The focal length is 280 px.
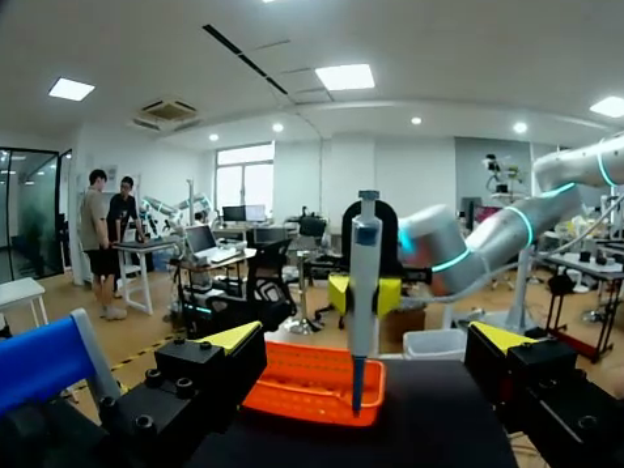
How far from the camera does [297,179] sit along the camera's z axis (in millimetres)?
5507

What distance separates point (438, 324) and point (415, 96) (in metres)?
2.901

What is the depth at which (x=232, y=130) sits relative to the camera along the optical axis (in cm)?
464.5

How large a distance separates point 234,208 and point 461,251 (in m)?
5.857

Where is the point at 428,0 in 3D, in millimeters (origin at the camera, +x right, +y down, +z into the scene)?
(736, -1689, 1332)

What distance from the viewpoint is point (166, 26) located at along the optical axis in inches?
61.68

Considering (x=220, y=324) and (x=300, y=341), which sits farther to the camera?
(x=300, y=341)

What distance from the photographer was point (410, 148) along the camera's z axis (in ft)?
15.947

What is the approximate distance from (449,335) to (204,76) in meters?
3.438

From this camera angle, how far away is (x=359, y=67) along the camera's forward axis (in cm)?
249.8

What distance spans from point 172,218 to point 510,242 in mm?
2840

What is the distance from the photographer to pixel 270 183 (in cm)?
573.7

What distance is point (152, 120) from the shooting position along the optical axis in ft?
12.386

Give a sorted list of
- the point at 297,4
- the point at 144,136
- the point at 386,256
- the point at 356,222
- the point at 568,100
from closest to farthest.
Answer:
the point at 356,222
the point at 386,256
the point at 297,4
the point at 568,100
the point at 144,136

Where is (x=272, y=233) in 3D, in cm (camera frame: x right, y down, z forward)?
(-78.4, -0.9, 550.7)

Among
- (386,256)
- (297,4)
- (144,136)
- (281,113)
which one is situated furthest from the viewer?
(144,136)

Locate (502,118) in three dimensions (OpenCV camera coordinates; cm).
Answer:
(284.4, -179.7, 323.4)

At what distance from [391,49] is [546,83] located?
193.2cm

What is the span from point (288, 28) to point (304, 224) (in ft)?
5.976

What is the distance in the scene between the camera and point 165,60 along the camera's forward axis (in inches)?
82.81

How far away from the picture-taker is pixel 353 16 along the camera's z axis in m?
1.666

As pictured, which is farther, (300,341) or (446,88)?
(446,88)

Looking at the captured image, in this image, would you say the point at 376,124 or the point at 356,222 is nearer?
the point at 356,222
